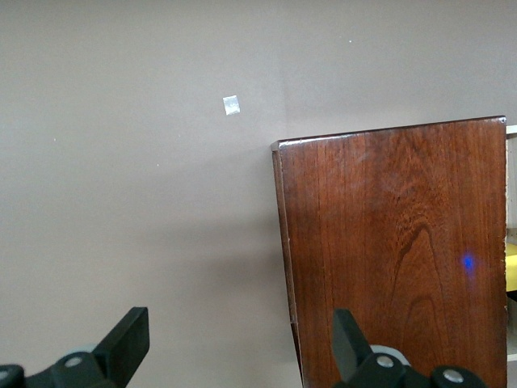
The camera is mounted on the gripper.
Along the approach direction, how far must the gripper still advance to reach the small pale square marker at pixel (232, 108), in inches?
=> 15.5
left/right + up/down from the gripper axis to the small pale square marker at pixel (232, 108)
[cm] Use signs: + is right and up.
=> (-4.0, 18.2)
